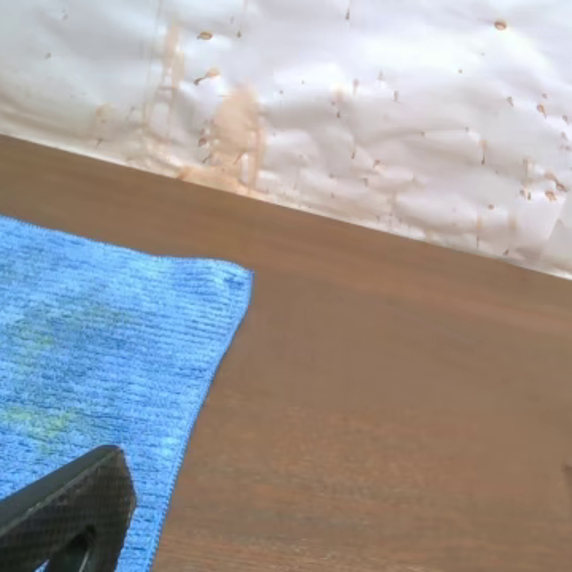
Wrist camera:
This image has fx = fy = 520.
- the cloth at (8, 375) fingertip range: 29 cm
